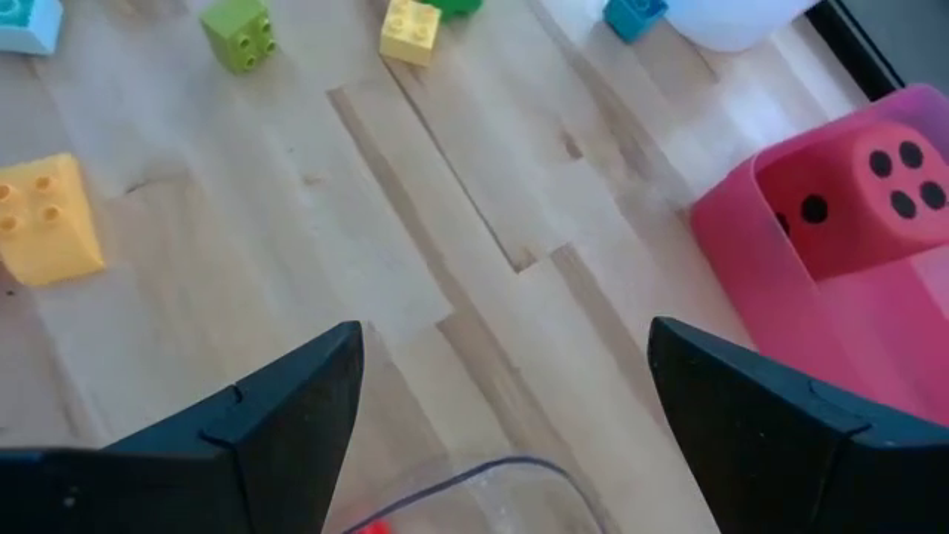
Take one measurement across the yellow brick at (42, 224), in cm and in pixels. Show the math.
Actual size ~ 5.7 cm
Opposite edges: (27, 164), (57, 279)
Size in pixels = sqrt((57 - 27)**2 + (279 - 164)**2) = 119 px
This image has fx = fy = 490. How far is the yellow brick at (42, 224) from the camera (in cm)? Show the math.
Distance from the camera = focal length * actual size / size in pixels = 490 * 5.7 / 119 = 23.5 cm
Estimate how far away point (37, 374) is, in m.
0.225
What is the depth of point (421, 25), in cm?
29.8
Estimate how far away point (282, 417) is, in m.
0.068
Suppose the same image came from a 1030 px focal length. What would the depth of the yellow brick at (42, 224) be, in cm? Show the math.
Distance from the camera = focal length * actual size / size in pixels = 1030 * 5.7 / 119 = 49.3 cm
